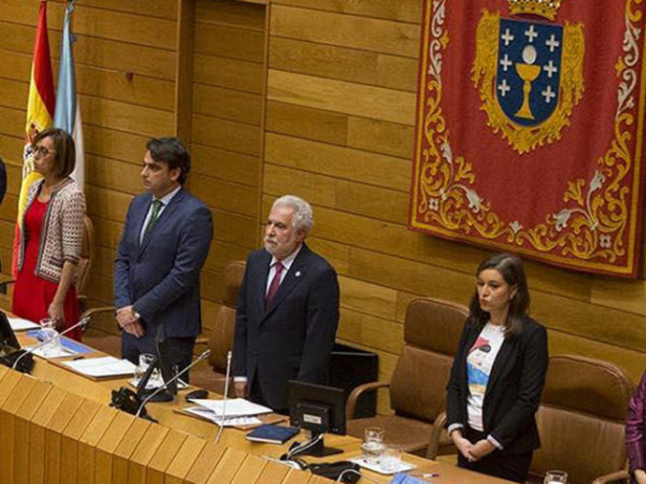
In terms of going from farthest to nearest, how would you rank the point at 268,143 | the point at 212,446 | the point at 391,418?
1. the point at 268,143
2. the point at 391,418
3. the point at 212,446

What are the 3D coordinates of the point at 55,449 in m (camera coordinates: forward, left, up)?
(5.31, 0.92, -0.71)

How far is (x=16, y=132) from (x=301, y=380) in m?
4.43

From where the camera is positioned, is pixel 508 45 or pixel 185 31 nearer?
pixel 508 45

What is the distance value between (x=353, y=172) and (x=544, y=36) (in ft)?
4.51

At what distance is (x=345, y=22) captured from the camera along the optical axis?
7.82 m

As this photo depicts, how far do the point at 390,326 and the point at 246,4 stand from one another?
2.00 meters

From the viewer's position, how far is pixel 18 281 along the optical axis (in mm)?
7363

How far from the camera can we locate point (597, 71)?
22.0ft

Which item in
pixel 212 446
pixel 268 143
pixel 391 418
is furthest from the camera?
pixel 268 143

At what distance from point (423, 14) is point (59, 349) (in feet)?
7.93

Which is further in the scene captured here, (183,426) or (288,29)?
(288,29)

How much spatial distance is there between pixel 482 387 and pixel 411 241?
6.76ft

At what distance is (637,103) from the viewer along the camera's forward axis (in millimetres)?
6590

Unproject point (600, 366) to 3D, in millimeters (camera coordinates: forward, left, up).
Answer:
(6042, -1083, -487)

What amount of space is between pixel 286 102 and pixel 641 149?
2.22 meters

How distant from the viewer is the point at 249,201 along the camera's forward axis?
28.4ft

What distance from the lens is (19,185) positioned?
10018 mm

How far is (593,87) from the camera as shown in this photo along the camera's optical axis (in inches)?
265

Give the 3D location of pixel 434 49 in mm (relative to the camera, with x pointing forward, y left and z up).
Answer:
(7380, -529, 920)

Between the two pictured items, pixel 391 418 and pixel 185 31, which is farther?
pixel 185 31

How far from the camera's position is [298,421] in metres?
5.39

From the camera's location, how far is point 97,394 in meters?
5.83
